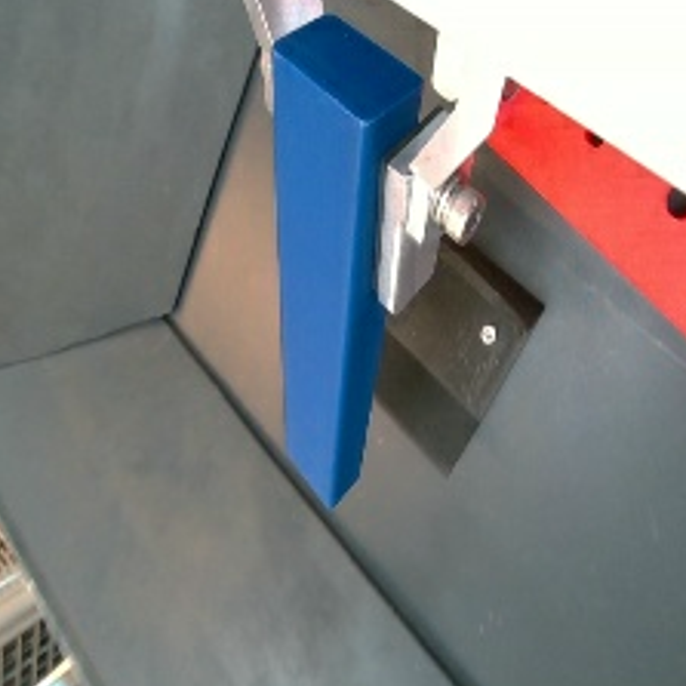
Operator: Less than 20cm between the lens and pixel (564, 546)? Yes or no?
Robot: No.
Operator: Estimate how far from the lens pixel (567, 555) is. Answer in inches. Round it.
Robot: I'd estimate 13in.
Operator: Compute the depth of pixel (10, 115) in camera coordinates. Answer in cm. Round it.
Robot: Pixel (10, 115) sits about 40cm away.
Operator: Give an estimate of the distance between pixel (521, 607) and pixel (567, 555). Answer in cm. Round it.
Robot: Roughly 5cm.
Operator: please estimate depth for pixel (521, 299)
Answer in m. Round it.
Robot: About 0.30m from the camera.
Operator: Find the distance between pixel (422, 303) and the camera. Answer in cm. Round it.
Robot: Looks like 36cm.
